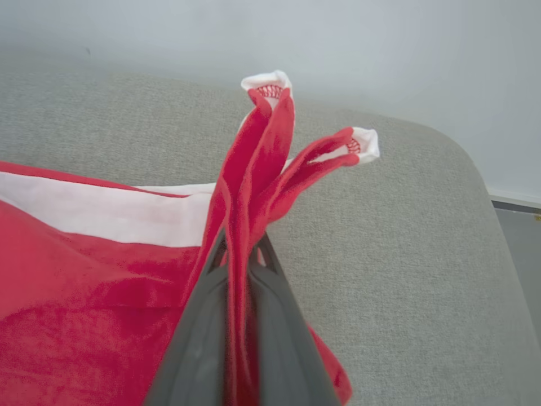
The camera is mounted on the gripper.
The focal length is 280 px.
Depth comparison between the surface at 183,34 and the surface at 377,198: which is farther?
The surface at 183,34.

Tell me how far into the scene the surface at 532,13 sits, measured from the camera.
13.6 inches.

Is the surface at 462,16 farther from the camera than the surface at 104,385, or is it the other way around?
The surface at 462,16.

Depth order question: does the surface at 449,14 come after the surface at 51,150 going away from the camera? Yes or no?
Yes.

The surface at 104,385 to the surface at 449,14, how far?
19.6 inches.

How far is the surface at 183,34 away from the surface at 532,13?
17.0 inches.

